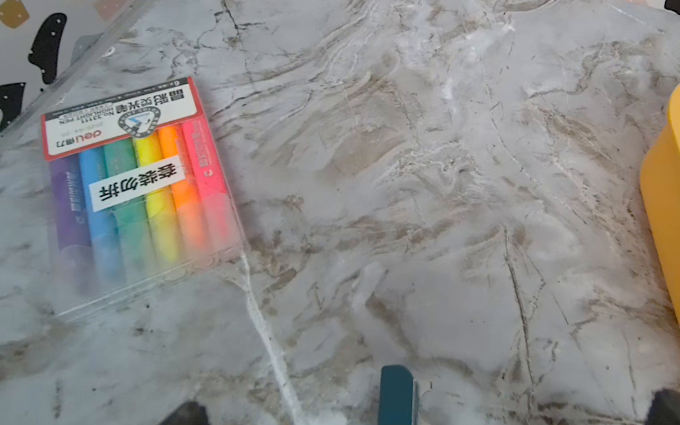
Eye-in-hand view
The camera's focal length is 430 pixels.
the spot at pixel (x=550, y=192) observed depth: 0.277 m.
camera-to-spot at pixel (x=637, y=19) distance: 0.353 m.
the spot at pixel (x=33, y=49) / the spot at pixel (x=307, y=131) distance: 0.240 m.
